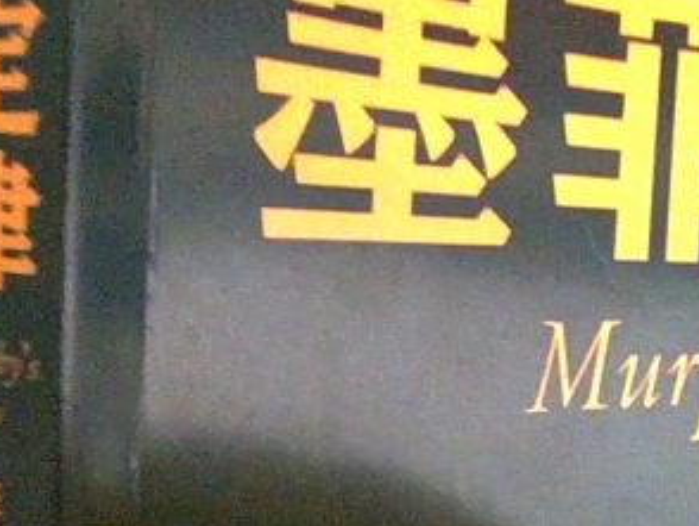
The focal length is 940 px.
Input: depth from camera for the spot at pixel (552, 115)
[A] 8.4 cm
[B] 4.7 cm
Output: A
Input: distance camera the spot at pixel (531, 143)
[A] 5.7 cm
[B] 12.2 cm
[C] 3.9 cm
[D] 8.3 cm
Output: D
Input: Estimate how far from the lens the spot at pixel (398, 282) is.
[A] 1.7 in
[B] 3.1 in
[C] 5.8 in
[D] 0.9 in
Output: B
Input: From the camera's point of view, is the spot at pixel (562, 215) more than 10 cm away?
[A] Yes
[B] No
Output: B
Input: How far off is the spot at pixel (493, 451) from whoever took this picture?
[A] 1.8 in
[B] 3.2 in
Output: B
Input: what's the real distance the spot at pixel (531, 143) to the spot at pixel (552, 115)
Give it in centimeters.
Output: 0.3 cm
